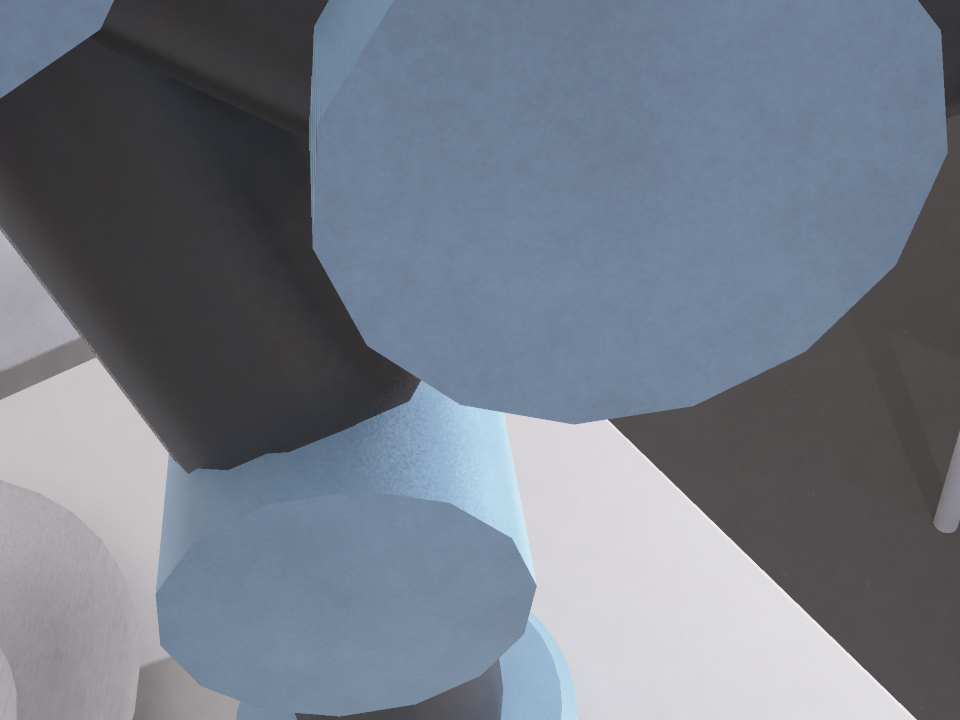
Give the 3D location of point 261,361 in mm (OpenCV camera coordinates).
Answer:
(-38, 0, 203)

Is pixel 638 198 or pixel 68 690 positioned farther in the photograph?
pixel 68 690

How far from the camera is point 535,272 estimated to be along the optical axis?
144 millimetres

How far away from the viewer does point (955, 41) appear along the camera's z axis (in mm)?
148

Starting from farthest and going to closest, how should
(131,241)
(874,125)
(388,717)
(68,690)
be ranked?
(68,690), (388,717), (131,241), (874,125)

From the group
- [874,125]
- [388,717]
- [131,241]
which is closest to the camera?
[874,125]

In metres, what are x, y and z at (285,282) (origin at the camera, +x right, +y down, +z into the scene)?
(-0.032, -0.013, 0.197)

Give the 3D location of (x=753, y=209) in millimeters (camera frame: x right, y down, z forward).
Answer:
(33, -18, 141)

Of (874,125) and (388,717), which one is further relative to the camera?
(388,717)

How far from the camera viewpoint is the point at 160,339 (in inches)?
7.74

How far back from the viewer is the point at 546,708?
1.088 ft

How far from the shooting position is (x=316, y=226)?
0.14 meters

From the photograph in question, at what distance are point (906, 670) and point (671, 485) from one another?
40.23 inches

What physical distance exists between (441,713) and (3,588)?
0.20m

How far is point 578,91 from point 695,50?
0.01 m

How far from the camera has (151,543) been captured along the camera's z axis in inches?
16.98

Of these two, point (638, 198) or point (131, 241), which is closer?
point (638, 198)

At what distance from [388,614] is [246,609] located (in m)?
0.03

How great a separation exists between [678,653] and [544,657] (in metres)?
0.06

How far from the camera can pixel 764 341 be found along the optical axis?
157 mm

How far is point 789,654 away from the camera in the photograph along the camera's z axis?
0.38 meters

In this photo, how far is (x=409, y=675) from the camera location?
25.2 centimetres

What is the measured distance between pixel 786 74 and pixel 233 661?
16.7 cm
